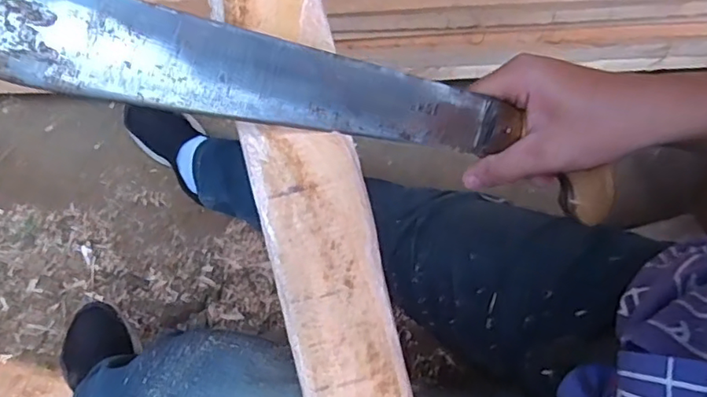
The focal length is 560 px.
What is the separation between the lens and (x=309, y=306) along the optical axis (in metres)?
0.31

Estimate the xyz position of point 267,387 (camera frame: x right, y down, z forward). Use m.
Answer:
(-0.052, 0.113, 0.333)

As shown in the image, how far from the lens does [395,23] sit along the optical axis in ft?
2.72

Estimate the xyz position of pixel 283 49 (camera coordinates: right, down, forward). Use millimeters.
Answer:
(-35, -73, 271)

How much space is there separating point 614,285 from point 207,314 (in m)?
0.68

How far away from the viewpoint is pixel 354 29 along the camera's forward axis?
84.0 cm

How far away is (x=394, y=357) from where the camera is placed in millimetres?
318

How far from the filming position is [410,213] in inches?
25.29

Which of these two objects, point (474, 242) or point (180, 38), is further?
point (474, 242)

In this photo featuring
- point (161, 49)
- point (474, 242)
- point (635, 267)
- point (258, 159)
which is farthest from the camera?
point (474, 242)

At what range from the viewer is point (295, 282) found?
30.4 cm

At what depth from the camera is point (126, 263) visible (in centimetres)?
99.8

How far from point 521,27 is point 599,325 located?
0.49 meters

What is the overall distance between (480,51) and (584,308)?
466mm

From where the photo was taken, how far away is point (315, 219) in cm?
30.3

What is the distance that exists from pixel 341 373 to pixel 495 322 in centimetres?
28.8

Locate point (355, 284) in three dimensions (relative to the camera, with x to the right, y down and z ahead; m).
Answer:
(0.000, 0.047, 0.310)

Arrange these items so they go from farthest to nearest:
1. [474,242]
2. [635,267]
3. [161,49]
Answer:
1. [474,242]
2. [635,267]
3. [161,49]

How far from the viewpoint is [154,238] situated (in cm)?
100.7

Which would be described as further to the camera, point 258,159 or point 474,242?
point 474,242

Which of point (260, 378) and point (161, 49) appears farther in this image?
point (260, 378)

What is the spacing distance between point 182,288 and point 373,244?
760 millimetres

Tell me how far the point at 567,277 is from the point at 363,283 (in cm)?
30.6
